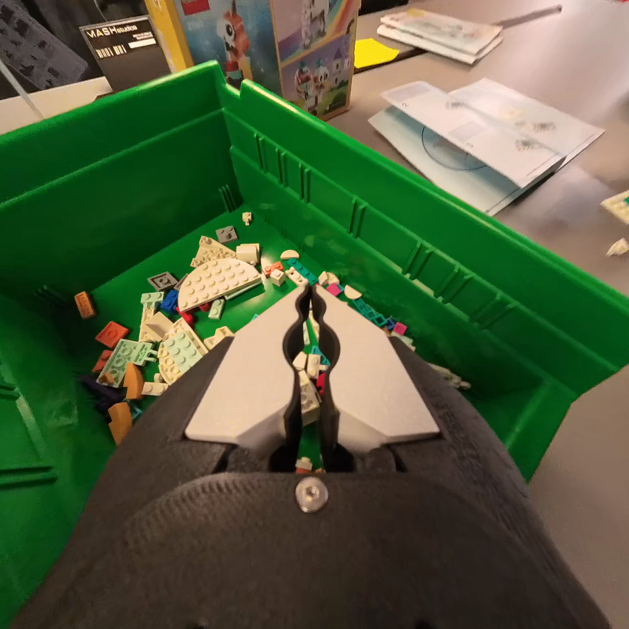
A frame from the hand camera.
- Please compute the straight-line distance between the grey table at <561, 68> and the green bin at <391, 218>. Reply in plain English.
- About 53.2 cm.
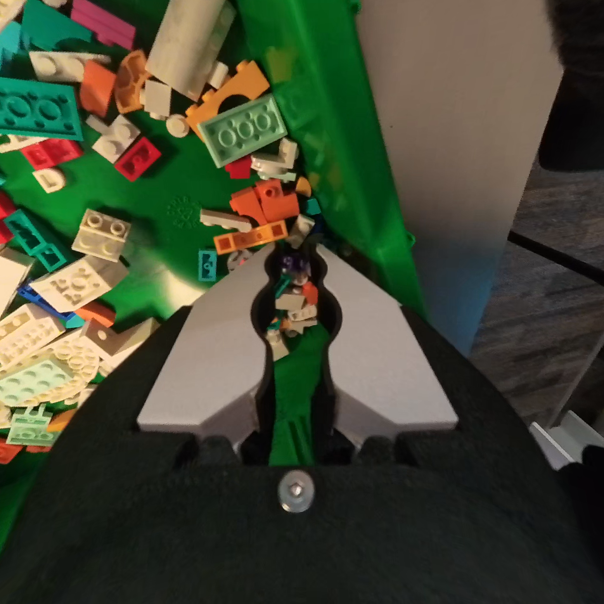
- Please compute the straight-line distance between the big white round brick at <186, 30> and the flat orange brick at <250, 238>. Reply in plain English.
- About 7.6 cm.
